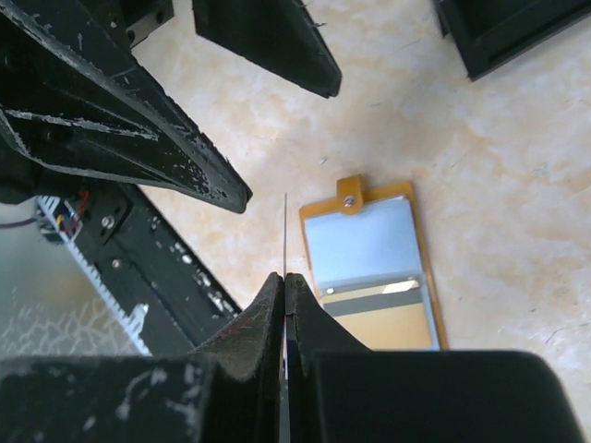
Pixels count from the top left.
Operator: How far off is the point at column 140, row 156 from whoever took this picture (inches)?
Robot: The camera is separated from the point at column 140, row 156 by 5.5 inches.
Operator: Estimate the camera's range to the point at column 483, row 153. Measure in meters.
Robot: Measured from the camera, the point at column 483, row 153 is 0.307 meters away.
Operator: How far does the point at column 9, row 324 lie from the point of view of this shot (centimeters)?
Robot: The point at column 9, row 324 lies at roughly 56.8 centimeters from the camera.
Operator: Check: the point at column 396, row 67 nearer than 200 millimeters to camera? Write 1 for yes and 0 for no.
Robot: 0
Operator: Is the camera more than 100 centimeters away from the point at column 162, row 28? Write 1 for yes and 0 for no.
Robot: 0
